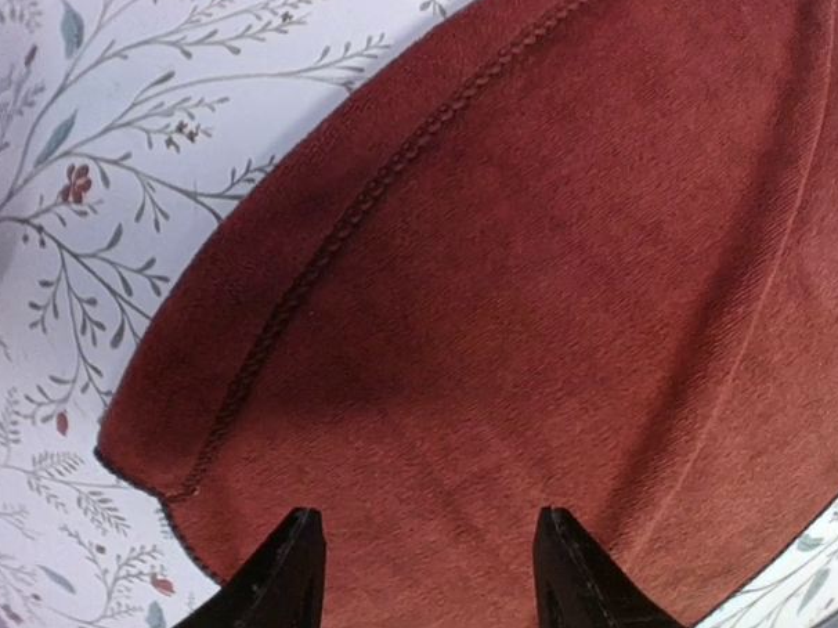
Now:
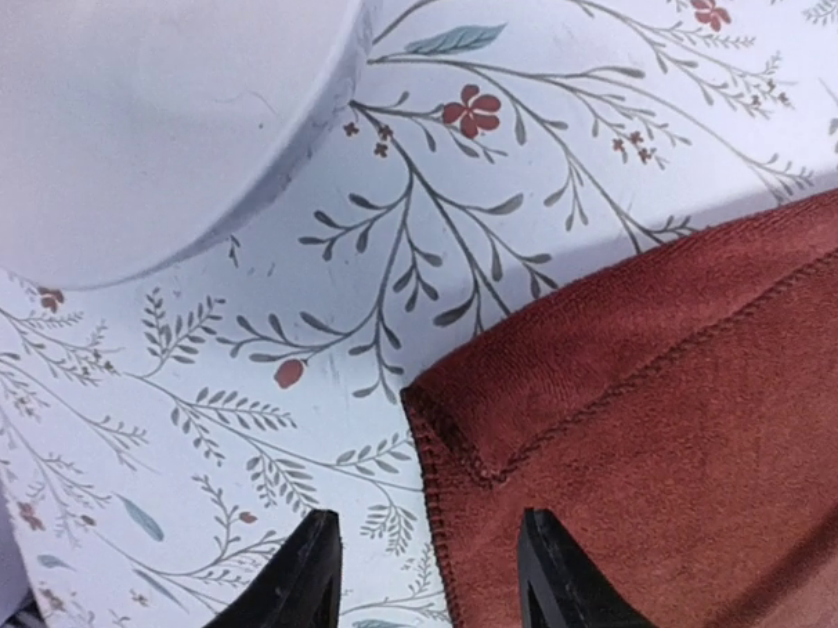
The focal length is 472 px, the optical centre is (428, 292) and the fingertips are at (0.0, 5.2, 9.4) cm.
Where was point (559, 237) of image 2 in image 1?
[155, 240]
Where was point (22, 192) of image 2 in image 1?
out of view
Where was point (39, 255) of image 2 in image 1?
out of view
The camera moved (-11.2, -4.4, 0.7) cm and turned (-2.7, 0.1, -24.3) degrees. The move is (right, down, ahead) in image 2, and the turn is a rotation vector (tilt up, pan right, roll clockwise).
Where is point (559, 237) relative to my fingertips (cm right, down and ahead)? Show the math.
Match in image 1: (155, 240)
Lens distortion: too large to triangulate
Depth ~ 13.0 cm
Right of the camera = (x - centre x) * depth / focal length = (559 - 428) * 13.0 / 472 = 3.6 cm
Down from the camera = (y - centre y) * depth / focal length = (237 - 292) * 13.0 / 472 = -1.5 cm
From the fingertips = (right, down, depth) - fingertips = (3.6, -1.5, 13.0) - (0.0, 5.2, 9.4) = (3.6, -6.7, 3.6) cm
Between the fingers? no
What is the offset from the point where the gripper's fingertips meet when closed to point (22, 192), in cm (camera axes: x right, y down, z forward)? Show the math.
Match in image 1: out of view, so can't triangulate
Depth ~ 12.2 cm
Right of the camera ~ -14.4 cm
Down from the camera ~ -3.5 cm
From the fingertips = (right, down, depth) - fingertips = (-14.4, -3.5, 12.2) - (0.0, 5.2, 9.4) = (-14.4, -8.7, 2.8) cm
Between the fingers? no
